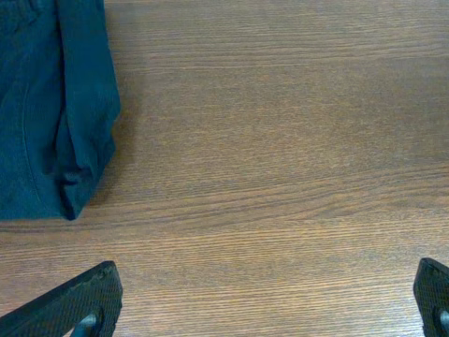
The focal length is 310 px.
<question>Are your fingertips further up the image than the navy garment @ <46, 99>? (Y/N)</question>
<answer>N</answer>
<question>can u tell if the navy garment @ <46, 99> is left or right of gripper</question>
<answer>left</answer>
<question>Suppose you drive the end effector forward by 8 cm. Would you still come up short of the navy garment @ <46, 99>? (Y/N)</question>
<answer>Y</answer>
